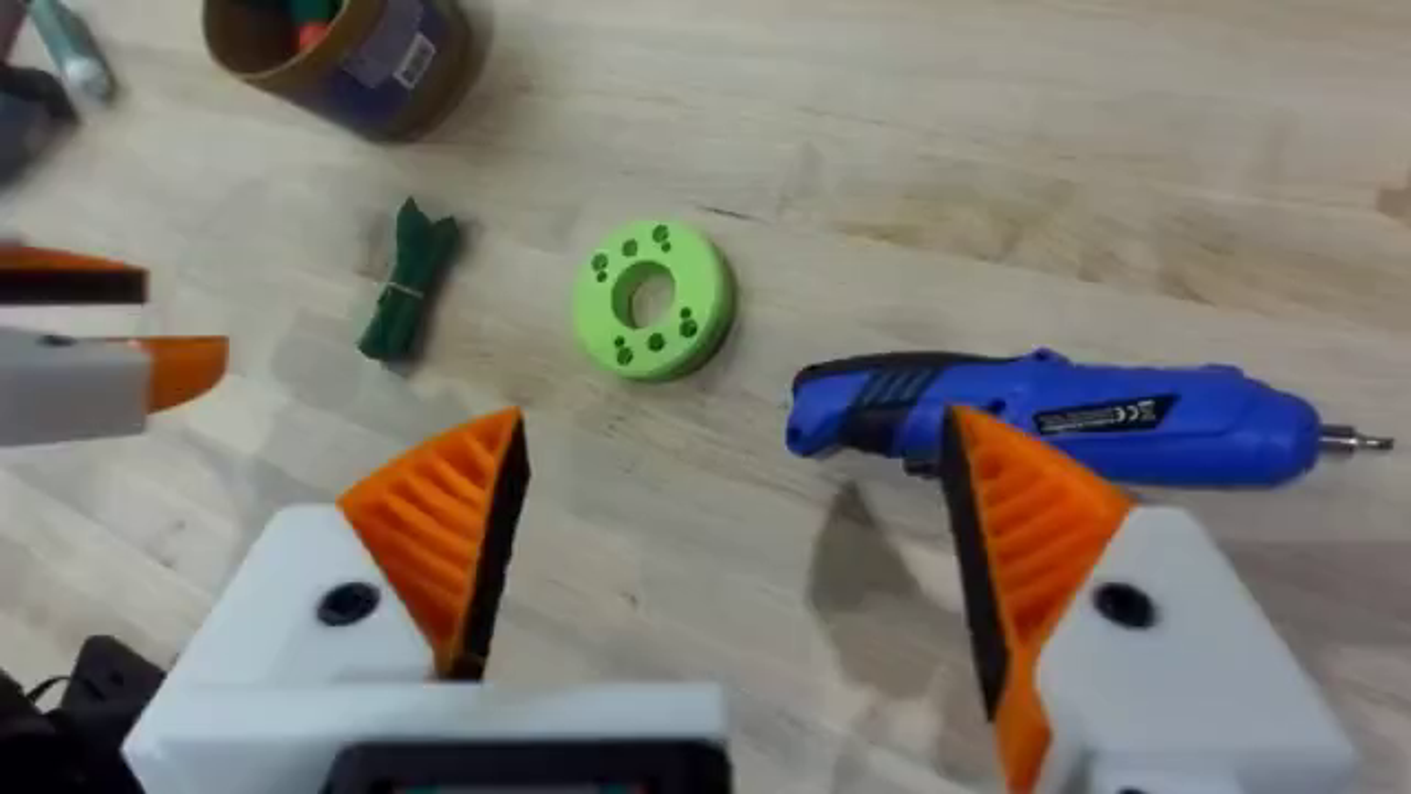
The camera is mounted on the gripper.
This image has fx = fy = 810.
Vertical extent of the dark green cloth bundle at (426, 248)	1 inch
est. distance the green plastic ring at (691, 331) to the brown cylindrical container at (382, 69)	10 inches
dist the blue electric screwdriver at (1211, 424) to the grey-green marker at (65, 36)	36 inches
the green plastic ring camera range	17 inches
